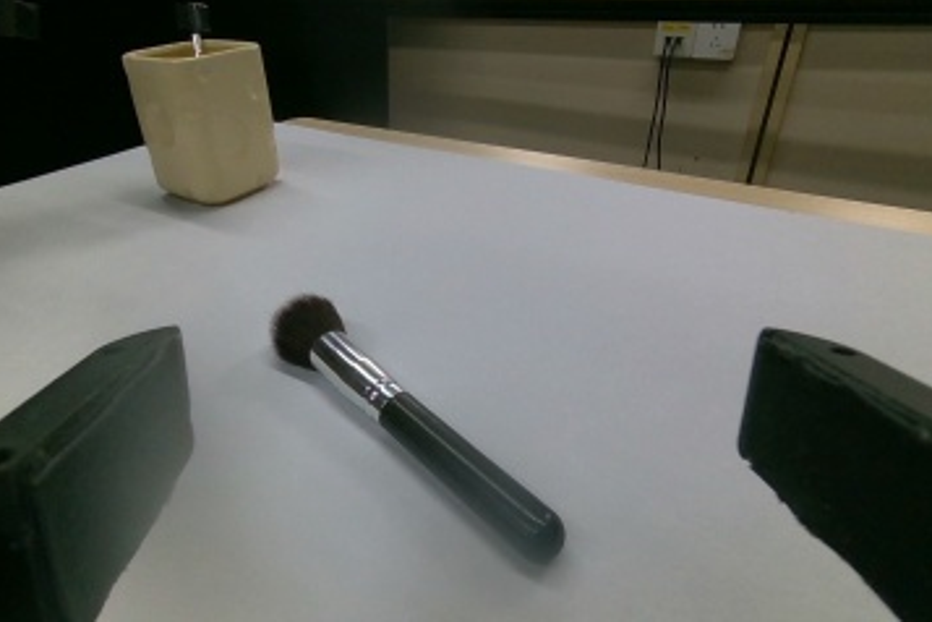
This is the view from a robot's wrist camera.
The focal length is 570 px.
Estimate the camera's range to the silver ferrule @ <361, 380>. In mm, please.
228

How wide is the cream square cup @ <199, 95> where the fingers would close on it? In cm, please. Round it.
10

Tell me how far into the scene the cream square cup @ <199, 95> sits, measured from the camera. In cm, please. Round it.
40

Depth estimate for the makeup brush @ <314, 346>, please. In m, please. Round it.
0.25

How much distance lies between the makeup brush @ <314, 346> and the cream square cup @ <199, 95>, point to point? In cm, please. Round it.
25

